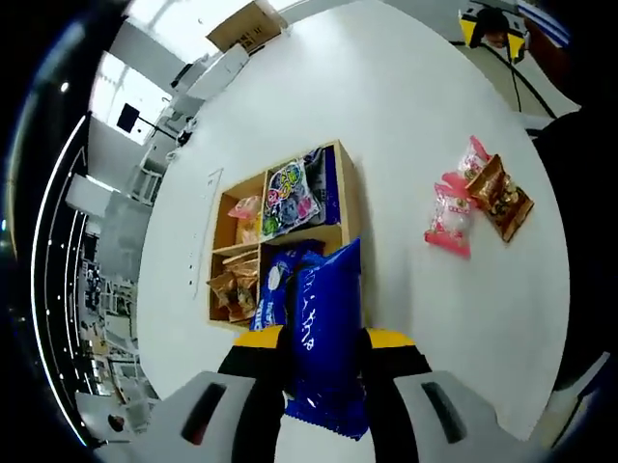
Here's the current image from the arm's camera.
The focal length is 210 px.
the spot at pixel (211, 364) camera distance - 264 millimetres.
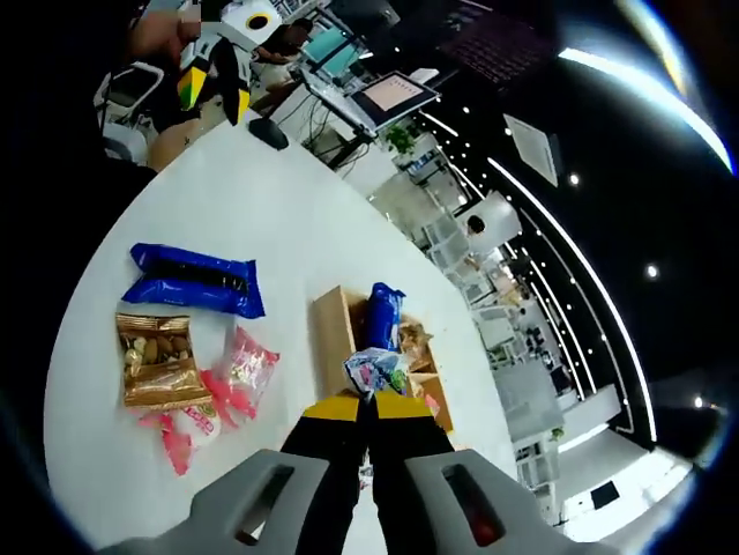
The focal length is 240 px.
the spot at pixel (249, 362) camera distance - 163 millimetres.
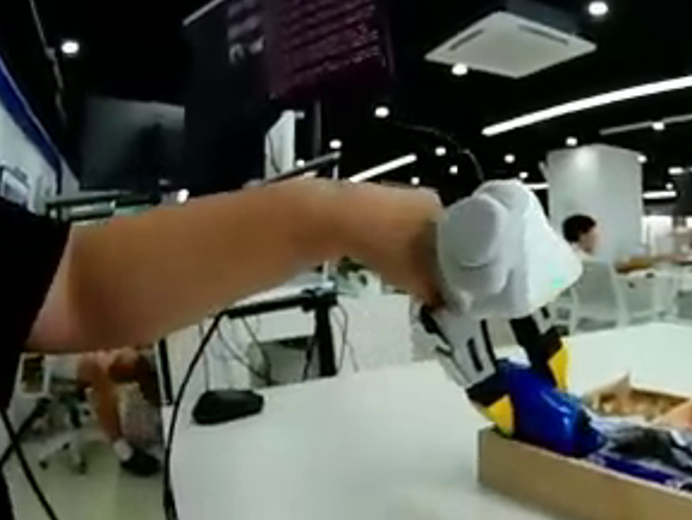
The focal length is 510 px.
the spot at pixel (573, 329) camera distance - 3017 millimetres.
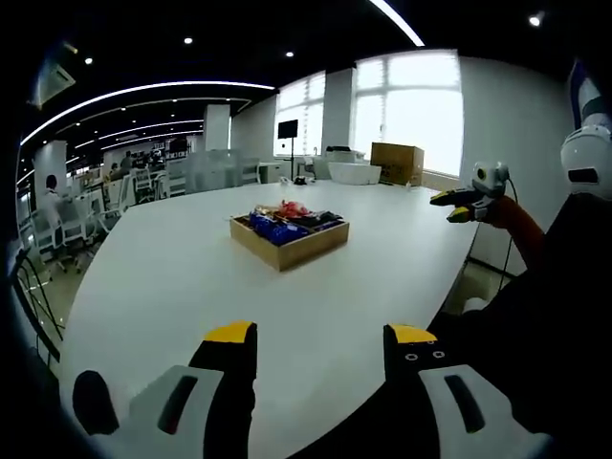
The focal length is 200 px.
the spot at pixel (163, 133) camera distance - 4425 millimetres.
